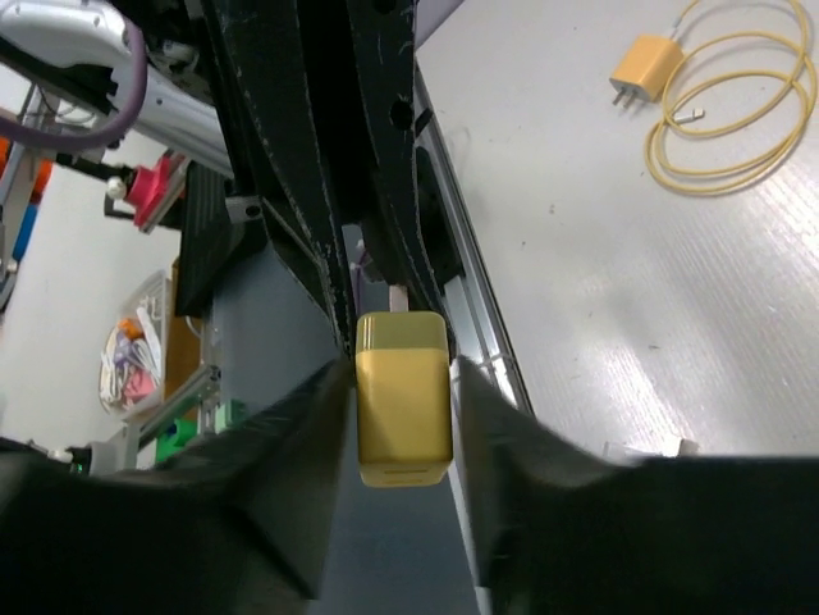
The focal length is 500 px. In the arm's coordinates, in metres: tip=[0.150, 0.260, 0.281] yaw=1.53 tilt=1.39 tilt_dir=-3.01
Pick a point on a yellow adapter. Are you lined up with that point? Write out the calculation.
Yellow adapter: pixel (402, 349)
Spot straight below the gripper: (401, 367)
Error right in the picture ≈ 0.008 m
Error up in the picture ≈ 0.002 m
Picture right, in the arm's axes = (cos(yaw), sin(yaw)) = (cos(1.53), sin(1.53)) = (0.041, 0.999)
Picture up, in the arm's axes = (-sin(yaw), cos(yaw)) = (-0.999, 0.041)
Move = error right · picture right + error up · picture up = 0.008 · (0.041, 0.999) + 0.002 · (-0.999, 0.041) = (-0.002, 0.008) m
Target = tip + move = (0.150, 0.260) + (-0.002, 0.008) = (0.148, 0.268) m
Distance to move = √((-0.002)² + 0.008²) = 0.008 m
Lined up (within 0.02 m)? 0.008 < 0.02, so yes
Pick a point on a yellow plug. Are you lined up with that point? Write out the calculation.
Yellow plug: pixel (653, 58)
Spot straight below the gripper: (401, 367)
Error right in the picture ≈ 0.045 m
Error up in the picture ≈ 0.316 m
Picture right, in the arm's axes = (cos(yaw), sin(yaw)) = (cos(1.53), sin(1.53)) = (0.041, 0.999)
Picture up, in the arm's axes = (-sin(yaw), cos(yaw)) = (-0.999, 0.041)
Move = error right · picture right + error up · picture up = 0.045 · (0.041, 0.999) + 0.316 · (-0.999, 0.041) = (-0.314, 0.058) m
Target = tip + move = (0.150, 0.260) + (-0.314, 0.058) = (-0.164, 0.318) m
Distance to move = √((-0.314)² + 0.058²) = 0.319 m
Lined up (within 0.02 m)? 0.319 ≥ 0.02, so no
